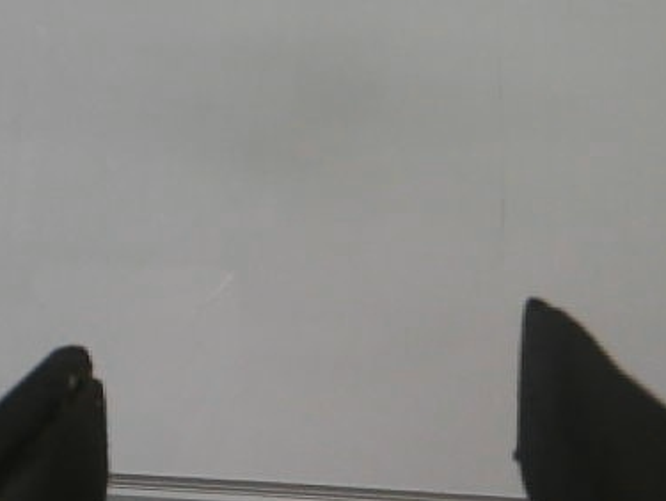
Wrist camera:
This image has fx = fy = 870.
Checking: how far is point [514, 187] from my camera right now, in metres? 0.360
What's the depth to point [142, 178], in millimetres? 361
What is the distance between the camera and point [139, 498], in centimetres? 41.7
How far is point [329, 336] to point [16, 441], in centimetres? 30.3
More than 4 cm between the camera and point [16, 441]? yes
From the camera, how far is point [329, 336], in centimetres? 39.0
